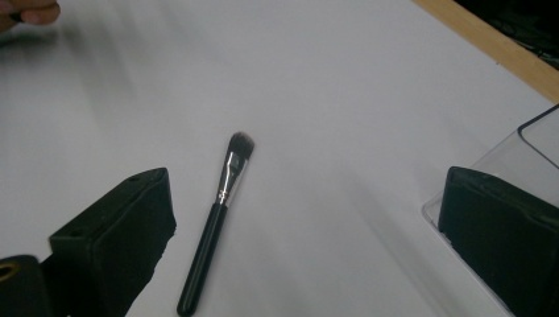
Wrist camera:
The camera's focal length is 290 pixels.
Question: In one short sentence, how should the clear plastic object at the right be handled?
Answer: Grip it gently by its edge to avoid scratching or cracking the plastic.

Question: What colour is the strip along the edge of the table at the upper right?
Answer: Light brown

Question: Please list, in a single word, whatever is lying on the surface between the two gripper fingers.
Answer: Brush

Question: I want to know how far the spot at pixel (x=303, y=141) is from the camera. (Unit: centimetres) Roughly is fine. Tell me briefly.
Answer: The distance from the camera to the spot at pixel (x=303, y=141) is 26 cm.

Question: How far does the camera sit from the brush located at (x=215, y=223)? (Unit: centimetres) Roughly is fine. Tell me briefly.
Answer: The brush located at (x=215, y=223) sits 20 cm from the camera.

